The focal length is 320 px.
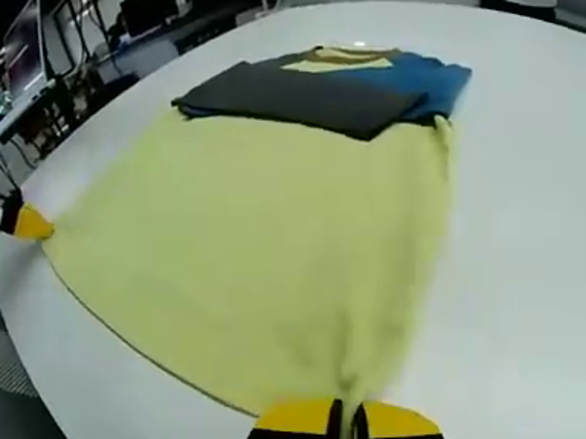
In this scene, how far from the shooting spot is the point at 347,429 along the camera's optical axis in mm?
102

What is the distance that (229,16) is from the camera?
2.100 m

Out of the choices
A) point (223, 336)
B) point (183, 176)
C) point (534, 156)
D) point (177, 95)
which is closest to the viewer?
point (223, 336)

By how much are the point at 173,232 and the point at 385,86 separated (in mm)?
241

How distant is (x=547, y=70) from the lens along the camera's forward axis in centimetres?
31.5

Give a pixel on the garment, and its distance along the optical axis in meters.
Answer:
(278, 237), 0.186 meters

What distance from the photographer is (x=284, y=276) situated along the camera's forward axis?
0.165 meters

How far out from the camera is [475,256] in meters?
0.145

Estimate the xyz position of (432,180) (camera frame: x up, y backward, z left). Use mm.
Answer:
(26, -190, -88)

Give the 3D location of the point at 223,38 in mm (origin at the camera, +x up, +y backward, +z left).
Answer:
(510, -795, 211)

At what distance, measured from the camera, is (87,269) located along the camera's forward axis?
8.52 inches

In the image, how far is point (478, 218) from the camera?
0.533 feet

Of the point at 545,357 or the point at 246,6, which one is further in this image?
the point at 246,6

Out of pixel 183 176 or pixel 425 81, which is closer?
pixel 183 176

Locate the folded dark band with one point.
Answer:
(324, 87)

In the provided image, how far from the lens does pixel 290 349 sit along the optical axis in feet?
0.443

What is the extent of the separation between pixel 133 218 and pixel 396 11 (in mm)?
803

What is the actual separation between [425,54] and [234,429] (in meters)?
0.470

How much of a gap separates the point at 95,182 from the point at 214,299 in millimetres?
264
